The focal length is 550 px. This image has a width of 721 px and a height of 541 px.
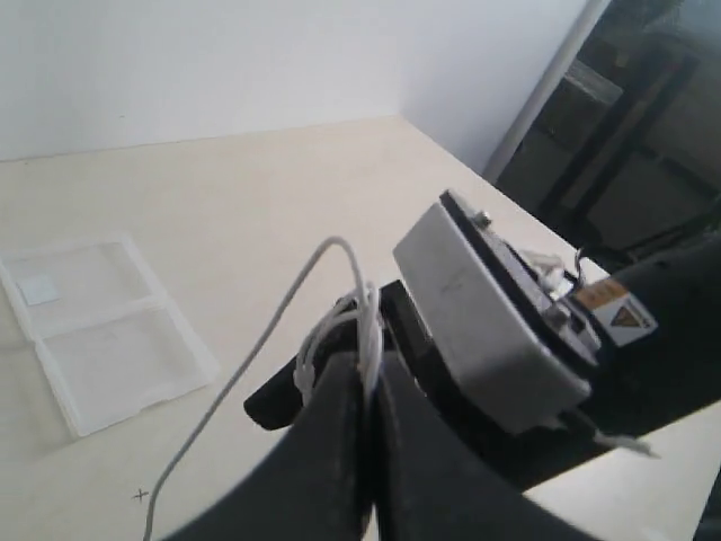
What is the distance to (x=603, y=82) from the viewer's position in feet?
10.656

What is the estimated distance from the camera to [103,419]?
0.417m

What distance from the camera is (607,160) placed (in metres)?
2.610

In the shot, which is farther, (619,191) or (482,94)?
(619,191)

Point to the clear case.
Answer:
(103, 331)

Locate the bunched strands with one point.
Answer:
(363, 310)

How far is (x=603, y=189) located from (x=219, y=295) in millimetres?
2491

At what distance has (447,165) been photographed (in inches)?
38.19

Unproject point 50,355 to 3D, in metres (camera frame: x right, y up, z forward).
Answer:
(-0.244, -0.087, 0.442)

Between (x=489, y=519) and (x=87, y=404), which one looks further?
(x=87, y=404)

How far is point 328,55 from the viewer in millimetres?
816

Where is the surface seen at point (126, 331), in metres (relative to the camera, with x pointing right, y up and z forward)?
(-0.200, -0.075, 0.482)

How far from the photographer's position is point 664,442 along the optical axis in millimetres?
614

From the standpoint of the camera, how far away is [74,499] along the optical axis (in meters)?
0.370

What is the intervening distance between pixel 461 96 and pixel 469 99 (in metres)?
0.041

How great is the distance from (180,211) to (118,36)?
0.190 m

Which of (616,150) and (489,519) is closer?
(489,519)

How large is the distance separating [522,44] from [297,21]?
26.60 inches

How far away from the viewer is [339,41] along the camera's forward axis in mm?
813
